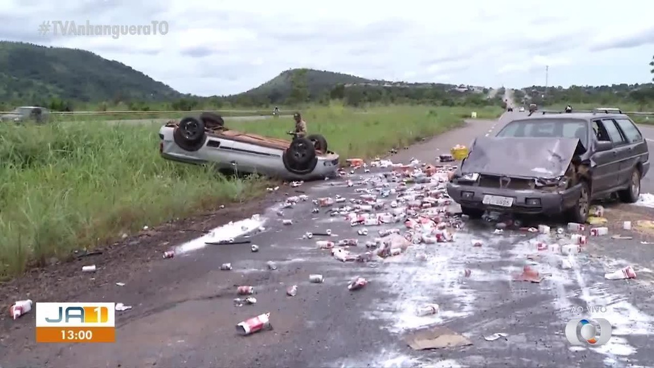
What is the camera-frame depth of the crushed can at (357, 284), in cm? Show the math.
Opposite edges: (348, 289), (366, 279)
Real span across the line of sight ≈ 18.9 cm
Span in pixels = √((366 - 348)² + (289 - 279)²) = 21 px
Focal length ≈ 650 px
Depth = focal length · real span / span in pixels = 650 · 18.9 / 21 = 585.0 cm
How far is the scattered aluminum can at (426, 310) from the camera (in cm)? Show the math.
Opposite edges: (417, 311), (439, 308)
Real span across the line of sight ≈ 18.0 cm
Span in pixels = √((439 - 417)² + (311 - 308)²) = 22 px
Depth = focal length · real span / span in pixels = 650 · 18.0 / 22 = 531.8 cm
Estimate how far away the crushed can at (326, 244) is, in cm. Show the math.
Opposite edges: (316, 244), (334, 244)
Real span across the line of sight ≈ 22.5 cm
Span in pixels = 334 - 316 = 18 px
Depth = focal length · real span / span in pixels = 650 · 22.5 / 18 = 812.5 cm
